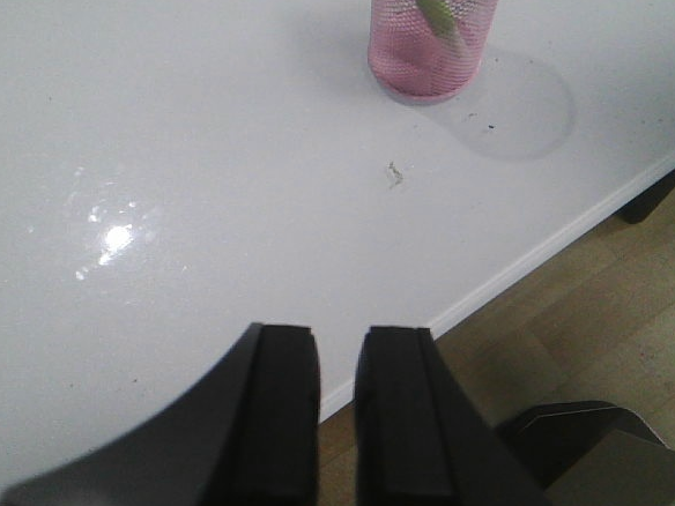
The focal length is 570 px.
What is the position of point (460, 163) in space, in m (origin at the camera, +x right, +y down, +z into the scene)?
(0.082, -0.060, 0.378)

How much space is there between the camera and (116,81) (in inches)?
16.19

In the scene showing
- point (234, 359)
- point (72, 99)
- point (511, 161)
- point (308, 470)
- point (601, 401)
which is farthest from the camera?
point (601, 401)

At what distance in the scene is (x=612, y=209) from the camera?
1.192 feet

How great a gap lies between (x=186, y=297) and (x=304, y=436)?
0.924 feet

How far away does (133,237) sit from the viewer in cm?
36.6

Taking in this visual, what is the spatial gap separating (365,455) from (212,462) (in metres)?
0.025

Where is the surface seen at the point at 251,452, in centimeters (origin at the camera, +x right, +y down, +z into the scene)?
(-1.2, 2.7, 7.9)

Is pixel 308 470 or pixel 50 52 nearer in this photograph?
pixel 308 470

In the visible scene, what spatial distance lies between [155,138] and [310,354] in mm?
329

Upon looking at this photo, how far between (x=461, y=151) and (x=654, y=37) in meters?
0.174

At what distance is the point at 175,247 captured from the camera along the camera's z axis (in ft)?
1.190

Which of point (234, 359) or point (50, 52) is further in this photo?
point (50, 52)

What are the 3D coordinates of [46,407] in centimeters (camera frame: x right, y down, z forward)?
(-16.5, 8.8, 32.9)

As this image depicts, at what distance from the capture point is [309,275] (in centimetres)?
35.3

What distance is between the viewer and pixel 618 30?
1.356 ft

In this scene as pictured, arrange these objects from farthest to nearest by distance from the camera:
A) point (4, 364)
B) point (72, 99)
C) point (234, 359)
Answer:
1. point (72, 99)
2. point (4, 364)
3. point (234, 359)

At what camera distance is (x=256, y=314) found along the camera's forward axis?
13.58 inches

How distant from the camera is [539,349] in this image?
1.163 meters

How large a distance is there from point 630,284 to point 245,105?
1.071m

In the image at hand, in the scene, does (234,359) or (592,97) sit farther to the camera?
(592,97)

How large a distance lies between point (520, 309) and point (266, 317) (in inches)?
37.62

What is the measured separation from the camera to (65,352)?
340mm
